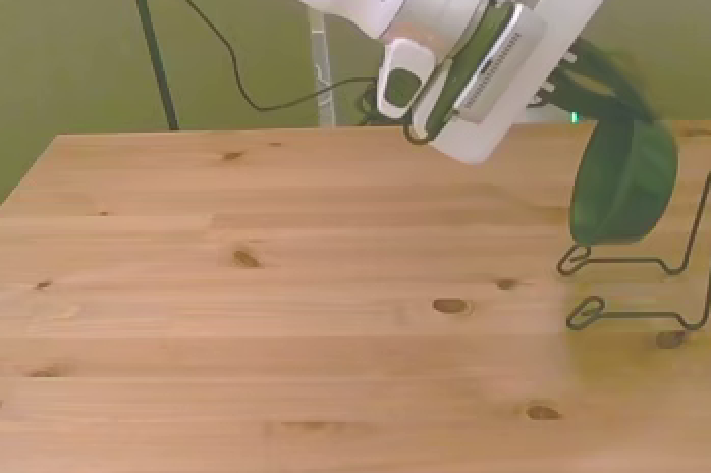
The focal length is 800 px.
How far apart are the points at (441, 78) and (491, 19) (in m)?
0.056
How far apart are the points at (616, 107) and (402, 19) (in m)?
0.186
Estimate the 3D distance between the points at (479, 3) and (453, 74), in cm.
6.4
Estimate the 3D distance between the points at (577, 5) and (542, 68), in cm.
5.2
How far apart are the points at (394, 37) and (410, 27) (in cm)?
1.6
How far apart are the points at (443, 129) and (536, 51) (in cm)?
9.2
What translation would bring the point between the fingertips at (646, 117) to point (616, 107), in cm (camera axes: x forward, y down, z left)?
-1.6, -0.6, 2.8
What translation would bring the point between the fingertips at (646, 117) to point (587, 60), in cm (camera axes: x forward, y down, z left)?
-4.1, -3.8, 5.5
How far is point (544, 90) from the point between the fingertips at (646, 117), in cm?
8.9
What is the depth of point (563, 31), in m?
0.563
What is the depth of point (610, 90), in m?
0.599
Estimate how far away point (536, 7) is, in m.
0.553
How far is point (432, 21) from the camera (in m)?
0.532
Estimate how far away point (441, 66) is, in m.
0.575
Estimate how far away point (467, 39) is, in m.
0.554
